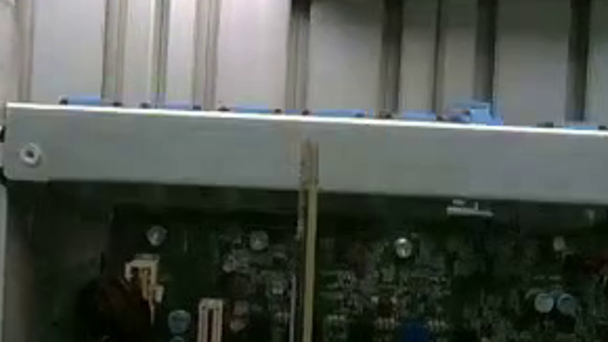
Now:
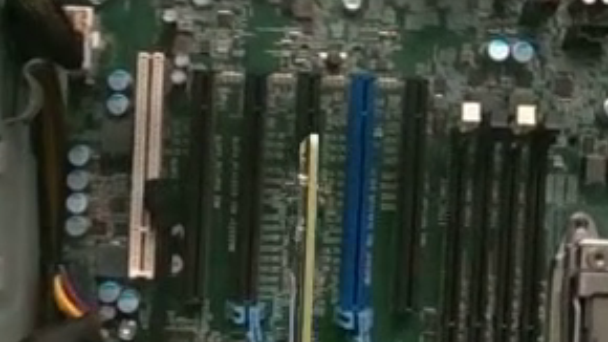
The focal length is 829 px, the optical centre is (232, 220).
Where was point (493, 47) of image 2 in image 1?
[539, 300]
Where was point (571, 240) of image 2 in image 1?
out of view
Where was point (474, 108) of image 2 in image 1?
out of view
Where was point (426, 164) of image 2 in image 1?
out of view
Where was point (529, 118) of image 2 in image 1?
out of view
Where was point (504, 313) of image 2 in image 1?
out of view
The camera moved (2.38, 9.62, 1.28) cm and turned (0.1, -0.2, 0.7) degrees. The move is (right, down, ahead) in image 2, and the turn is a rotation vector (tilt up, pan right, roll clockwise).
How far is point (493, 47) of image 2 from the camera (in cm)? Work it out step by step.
In image 1: (539, 300)
Lens distortion: small
With the camera's turn undone = (539, 300) rotated by (-0.1, 0.2, -0.7) degrees = (543, 298)
Shift in y = 298 - 47 = 251 px
Pixels from centre = 298 - 220 = 78 px
Depth = (focal length × move down - pixels from centre × move ahead) / shift = (829 × 9.62 - 78 × 1.28) / 251 = (7974.98 - 99.84) / 251 = 7875.14 / 251 = 31.4 cm
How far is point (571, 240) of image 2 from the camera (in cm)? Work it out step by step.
In image 1: out of view, so can't triangulate
Depth ≈ 32.1 cm
